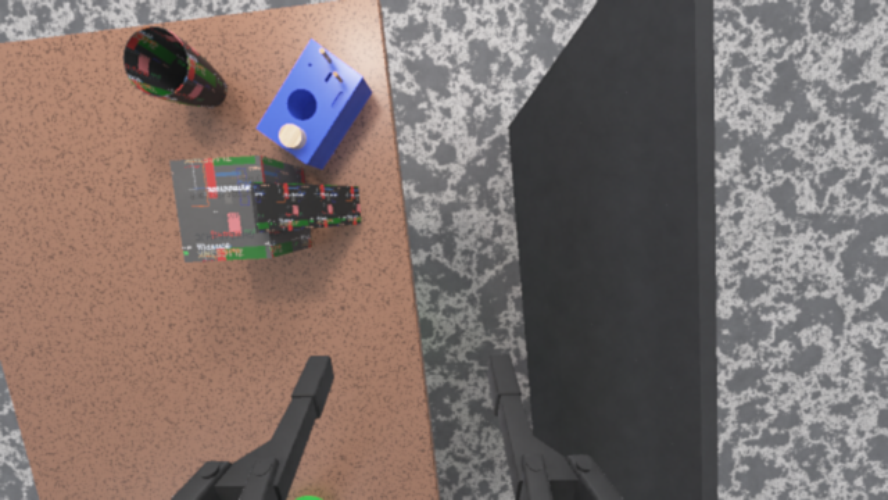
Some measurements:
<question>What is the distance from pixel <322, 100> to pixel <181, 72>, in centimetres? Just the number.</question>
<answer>22.1</answer>
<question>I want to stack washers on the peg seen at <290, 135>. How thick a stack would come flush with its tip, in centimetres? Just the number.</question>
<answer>1.5</answer>
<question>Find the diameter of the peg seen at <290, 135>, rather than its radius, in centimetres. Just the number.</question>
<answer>2.9</answer>
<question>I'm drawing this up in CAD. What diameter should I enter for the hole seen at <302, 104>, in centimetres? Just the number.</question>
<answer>4.0</answer>
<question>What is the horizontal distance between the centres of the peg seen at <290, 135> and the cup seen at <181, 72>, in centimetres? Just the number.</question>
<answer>17.0</answer>
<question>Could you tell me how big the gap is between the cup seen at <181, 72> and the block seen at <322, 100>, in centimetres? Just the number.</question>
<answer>8.0</answer>
